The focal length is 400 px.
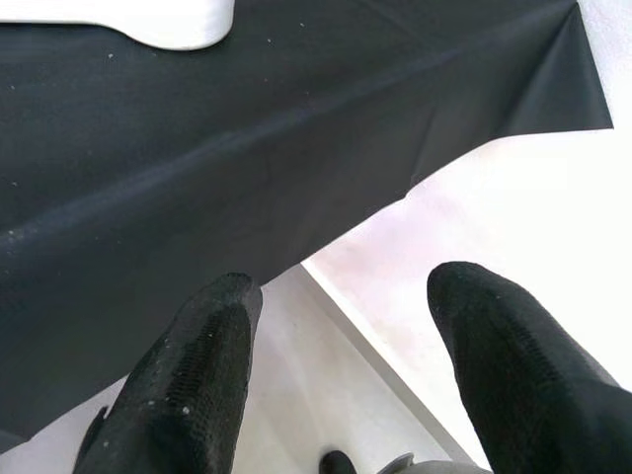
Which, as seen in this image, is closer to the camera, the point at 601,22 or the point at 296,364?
the point at 601,22

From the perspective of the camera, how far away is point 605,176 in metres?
0.362

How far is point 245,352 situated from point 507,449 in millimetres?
52

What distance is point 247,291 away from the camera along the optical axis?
0.296 feet

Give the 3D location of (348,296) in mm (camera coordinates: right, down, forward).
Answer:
(58, 121, 805)

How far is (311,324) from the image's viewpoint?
89.4 centimetres

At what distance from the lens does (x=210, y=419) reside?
64 mm

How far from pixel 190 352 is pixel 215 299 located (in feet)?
0.053

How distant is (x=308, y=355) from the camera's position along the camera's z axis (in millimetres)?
862

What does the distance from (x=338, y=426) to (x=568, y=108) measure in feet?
2.321

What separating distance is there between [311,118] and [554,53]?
258 mm

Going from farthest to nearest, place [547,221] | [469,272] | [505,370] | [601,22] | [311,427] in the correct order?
[311,427] > [547,221] > [601,22] > [469,272] > [505,370]

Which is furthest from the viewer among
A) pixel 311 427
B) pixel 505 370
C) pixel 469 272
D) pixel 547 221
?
pixel 311 427

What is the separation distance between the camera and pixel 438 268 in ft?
0.329

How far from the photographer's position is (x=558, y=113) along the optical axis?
0.359 m

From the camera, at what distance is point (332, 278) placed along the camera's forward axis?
81.0 cm

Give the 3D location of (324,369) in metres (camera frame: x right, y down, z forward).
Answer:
(0.011, 0.285, 0.858)

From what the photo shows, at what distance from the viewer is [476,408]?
0.252 ft

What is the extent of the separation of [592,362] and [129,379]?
74mm

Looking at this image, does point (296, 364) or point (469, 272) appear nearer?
point (469, 272)

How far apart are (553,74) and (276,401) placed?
731 mm

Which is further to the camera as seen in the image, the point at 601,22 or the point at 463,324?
the point at 601,22

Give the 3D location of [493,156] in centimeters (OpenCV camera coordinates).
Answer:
(18.7, -8.6, 43.1)
